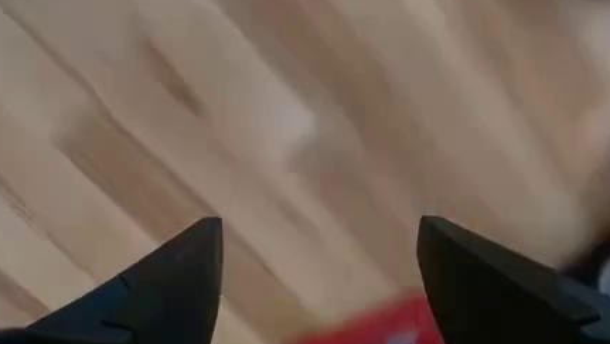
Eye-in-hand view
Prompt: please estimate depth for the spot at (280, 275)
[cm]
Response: 32.7 centimeters

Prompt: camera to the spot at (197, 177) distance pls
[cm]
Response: 29.8 centimeters

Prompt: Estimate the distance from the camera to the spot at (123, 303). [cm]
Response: 6.3 centimeters

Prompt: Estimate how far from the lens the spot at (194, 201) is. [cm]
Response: 30.3 centimeters

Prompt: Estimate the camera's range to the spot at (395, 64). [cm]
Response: 29.3 centimeters

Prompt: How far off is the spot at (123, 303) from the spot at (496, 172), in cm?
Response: 30.5 centimeters

